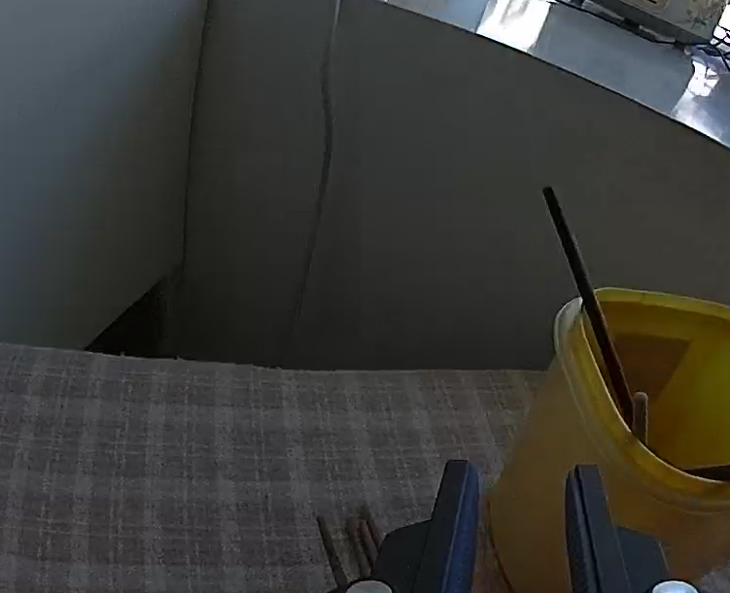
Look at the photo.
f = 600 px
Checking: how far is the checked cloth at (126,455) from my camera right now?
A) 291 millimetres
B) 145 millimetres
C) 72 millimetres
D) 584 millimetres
A
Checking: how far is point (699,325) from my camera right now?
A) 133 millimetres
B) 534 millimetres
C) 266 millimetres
C
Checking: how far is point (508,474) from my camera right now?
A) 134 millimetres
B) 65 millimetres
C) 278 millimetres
C
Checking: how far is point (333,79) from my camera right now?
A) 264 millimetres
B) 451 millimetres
B
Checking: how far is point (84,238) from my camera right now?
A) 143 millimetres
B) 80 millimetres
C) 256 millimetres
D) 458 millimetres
D
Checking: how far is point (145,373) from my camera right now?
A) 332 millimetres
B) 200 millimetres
A
